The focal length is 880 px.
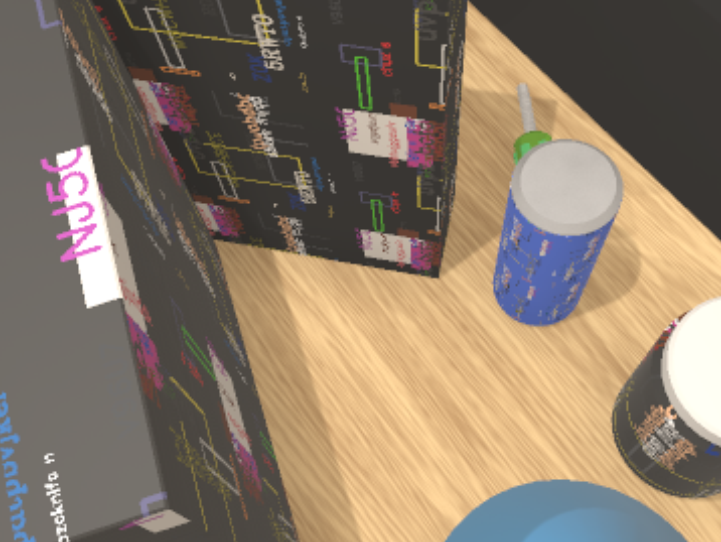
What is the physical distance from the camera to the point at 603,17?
1097 mm

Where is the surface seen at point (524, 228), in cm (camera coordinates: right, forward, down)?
(8.0, 43.4, -2.1)

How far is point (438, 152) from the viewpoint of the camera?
0.42 metres

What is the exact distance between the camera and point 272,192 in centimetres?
49.3

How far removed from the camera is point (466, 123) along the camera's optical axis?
0.60 m

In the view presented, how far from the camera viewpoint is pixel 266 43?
36.5 cm

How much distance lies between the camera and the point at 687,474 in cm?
44.3

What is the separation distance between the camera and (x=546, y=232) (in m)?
0.42

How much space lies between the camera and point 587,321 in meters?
0.54

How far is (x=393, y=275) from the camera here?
55.8cm
